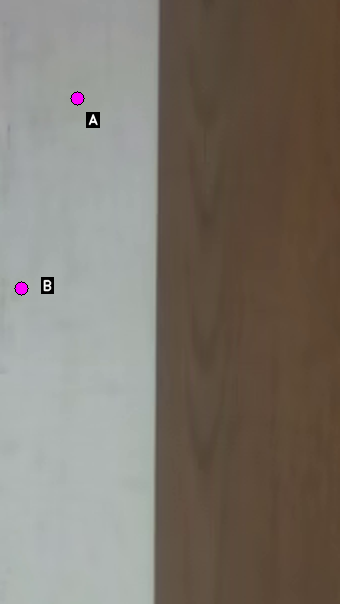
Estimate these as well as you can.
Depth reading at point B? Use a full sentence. In this image, the depth of point B is roughly 0.591 m.
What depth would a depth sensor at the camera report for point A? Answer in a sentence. The distance from the camera to point A comes out to 0.647 m.
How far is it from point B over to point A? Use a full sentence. In the real scene, point B and point A are separated by 0.189 m, point to point.
